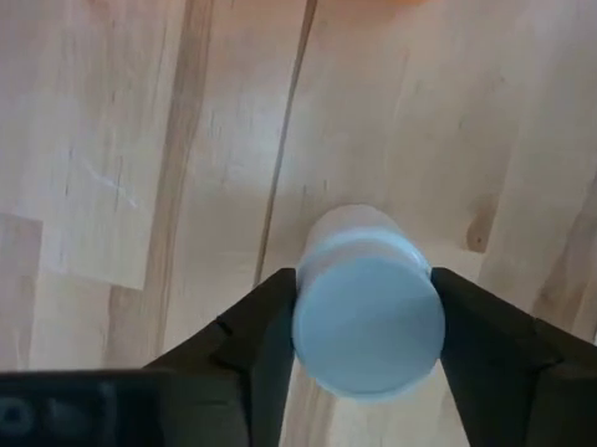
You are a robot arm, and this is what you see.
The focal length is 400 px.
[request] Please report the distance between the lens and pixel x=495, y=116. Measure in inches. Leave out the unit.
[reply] 5.7
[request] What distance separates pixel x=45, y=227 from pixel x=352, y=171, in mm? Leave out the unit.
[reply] 124
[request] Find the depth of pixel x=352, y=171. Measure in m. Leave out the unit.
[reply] 0.154
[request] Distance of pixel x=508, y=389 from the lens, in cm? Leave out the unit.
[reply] 6.5
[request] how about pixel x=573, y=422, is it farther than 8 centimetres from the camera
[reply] No.
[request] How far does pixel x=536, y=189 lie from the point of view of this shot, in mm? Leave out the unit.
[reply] 148
